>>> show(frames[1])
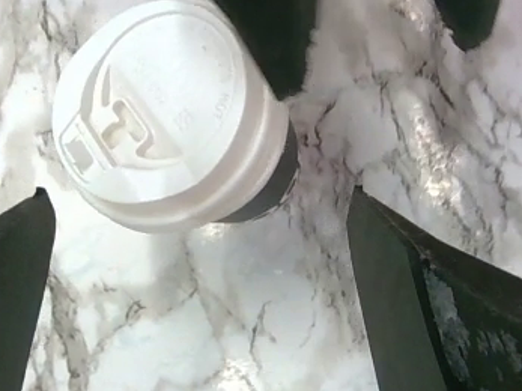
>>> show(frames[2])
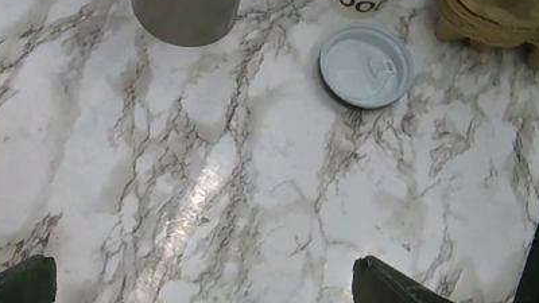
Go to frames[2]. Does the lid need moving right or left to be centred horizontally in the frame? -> left
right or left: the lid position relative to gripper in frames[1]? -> left
